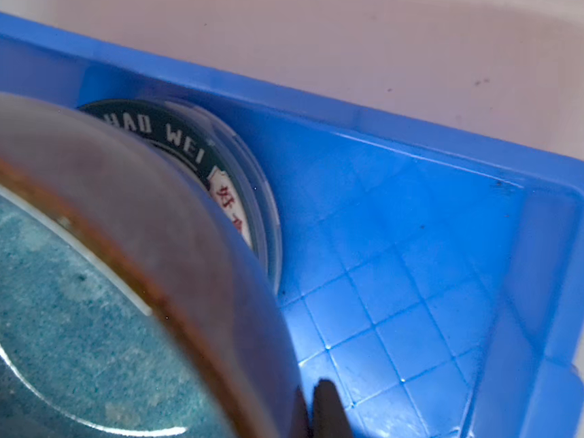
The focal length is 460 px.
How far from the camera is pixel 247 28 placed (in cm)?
31.4

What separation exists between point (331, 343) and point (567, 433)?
0.150 metres

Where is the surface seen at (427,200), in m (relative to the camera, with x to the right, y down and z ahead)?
(0.085, -0.013, 0.287)

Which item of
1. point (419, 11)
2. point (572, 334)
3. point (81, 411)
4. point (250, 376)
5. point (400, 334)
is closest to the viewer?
point (250, 376)

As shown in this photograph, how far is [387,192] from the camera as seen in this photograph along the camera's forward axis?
0.966ft

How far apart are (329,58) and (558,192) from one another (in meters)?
0.163

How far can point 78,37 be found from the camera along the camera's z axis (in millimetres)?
244

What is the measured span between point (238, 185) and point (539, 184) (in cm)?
16.2

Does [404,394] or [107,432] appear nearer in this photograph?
[107,432]

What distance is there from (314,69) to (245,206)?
3.97 inches

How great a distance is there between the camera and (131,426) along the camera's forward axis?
0.476 feet

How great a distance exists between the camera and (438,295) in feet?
0.963

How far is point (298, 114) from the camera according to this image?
21.1cm

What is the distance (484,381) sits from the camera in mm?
279

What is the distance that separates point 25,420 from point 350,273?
204mm

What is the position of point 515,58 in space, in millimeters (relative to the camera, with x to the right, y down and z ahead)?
(136, -92, 265)

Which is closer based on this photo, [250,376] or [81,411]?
[250,376]

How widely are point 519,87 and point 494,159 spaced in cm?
10.8

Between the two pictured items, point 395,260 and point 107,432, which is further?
point 395,260

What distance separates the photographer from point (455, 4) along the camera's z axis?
0.271 meters

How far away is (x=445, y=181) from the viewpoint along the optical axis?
11.11 inches

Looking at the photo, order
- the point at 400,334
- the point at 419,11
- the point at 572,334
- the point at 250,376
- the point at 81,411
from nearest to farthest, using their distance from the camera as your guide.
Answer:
the point at 250,376 < the point at 81,411 < the point at 572,334 < the point at 419,11 < the point at 400,334

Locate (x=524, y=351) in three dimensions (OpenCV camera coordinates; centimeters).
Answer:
(10.4, 5.4, 21.5)
